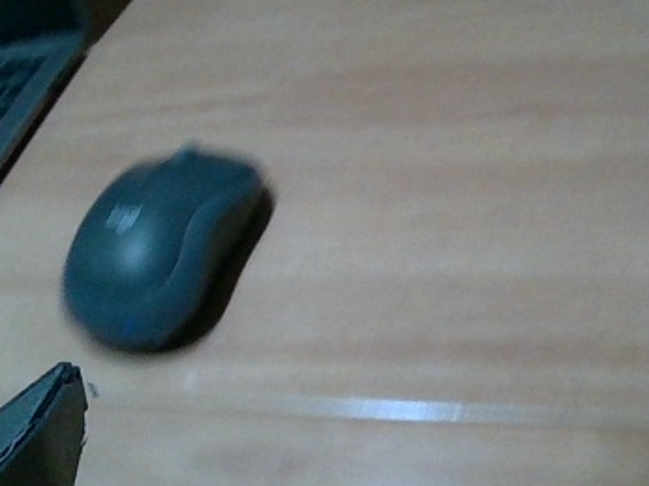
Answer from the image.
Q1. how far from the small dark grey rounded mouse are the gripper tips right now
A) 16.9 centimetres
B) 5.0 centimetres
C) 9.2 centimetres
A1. A

